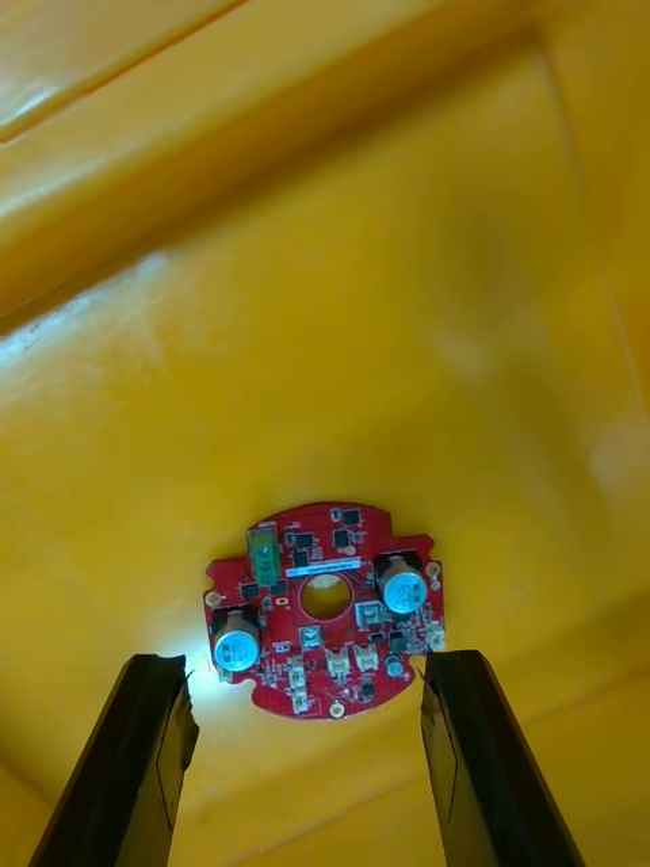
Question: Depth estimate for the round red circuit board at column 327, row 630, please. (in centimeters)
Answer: around 20.5cm

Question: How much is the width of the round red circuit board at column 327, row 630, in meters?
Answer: around 0.092m

